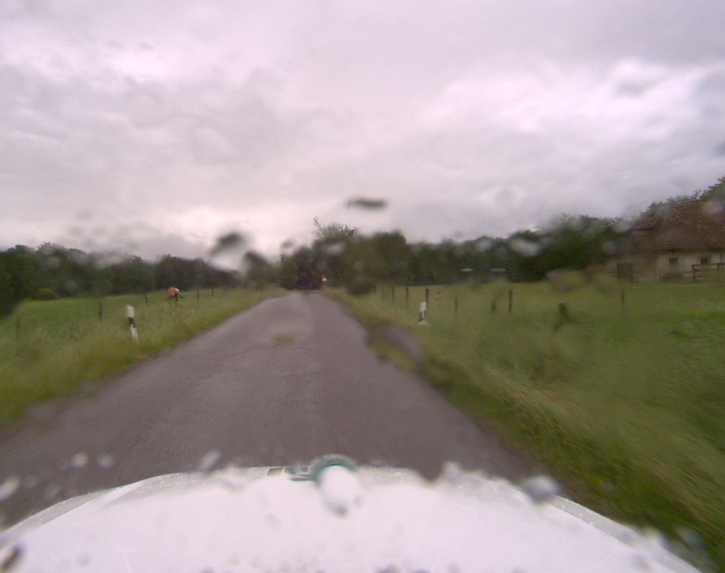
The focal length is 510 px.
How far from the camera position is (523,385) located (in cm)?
677

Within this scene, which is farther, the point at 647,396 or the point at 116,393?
the point at 116,393

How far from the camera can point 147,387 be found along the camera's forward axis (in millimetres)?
7287

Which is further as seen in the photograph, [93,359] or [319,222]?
[319,222]

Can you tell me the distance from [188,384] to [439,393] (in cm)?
366

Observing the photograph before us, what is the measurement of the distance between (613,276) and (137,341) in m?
56.3

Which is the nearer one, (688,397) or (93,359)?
(688,397)

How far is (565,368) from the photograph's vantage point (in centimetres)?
695

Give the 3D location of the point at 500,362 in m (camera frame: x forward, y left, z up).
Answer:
(8.03, -2.00, -1.13)

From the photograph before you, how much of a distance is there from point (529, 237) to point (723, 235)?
24.2m

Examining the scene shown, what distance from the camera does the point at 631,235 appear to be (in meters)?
54.3

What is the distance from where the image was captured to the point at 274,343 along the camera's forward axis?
11.9 meters

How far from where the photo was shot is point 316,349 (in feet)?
35.0

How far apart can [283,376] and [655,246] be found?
169 feet

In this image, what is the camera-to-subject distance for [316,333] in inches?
543

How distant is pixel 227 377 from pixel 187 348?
411cm

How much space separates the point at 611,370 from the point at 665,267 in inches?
1970

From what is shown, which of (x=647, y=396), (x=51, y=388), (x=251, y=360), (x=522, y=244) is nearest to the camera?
(x=647, y=396)

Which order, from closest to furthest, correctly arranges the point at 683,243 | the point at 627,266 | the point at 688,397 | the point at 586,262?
the point at 688,397, the point at 683,243, the point at 627,266, the point at 586,262

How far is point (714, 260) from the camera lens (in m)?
50.9

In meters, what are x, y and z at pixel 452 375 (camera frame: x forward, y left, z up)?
(7.60, -1.22, -1.27)

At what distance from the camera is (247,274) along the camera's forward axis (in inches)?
2294

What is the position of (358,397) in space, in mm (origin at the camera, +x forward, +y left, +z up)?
(6576, 109, -1402)
